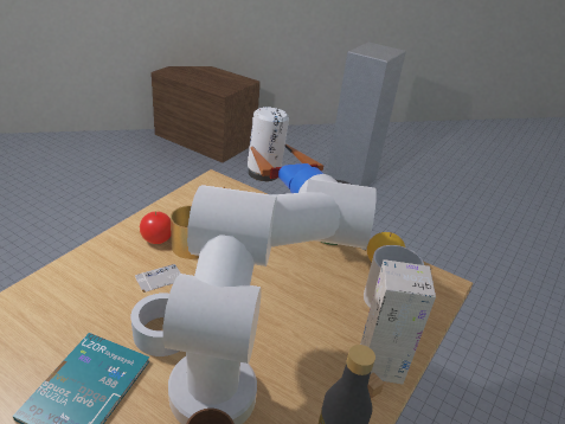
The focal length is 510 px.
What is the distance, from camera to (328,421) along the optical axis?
624mm

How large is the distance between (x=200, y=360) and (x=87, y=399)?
20.9 centimetres

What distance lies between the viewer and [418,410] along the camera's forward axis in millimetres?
1764

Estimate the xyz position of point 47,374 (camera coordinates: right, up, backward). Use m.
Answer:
(-0.375, -0.260, -0.773)

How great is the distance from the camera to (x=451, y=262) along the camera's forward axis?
246.8cm

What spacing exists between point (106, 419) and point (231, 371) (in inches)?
8.18

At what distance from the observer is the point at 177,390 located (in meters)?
0.738

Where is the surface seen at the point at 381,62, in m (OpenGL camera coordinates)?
(0.468, 0.713, -2.482)

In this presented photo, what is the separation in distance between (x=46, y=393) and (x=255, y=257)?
1.258 feet

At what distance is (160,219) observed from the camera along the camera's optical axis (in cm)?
103.8

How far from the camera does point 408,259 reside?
3.227 ft

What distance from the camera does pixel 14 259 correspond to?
217.2 centimetres

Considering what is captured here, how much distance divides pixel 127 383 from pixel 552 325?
77.62 inches

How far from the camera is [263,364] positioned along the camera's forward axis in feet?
2.752

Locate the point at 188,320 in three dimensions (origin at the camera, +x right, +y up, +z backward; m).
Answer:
(-0.119, -0.138, -0.630)

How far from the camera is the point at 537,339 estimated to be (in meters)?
2.106
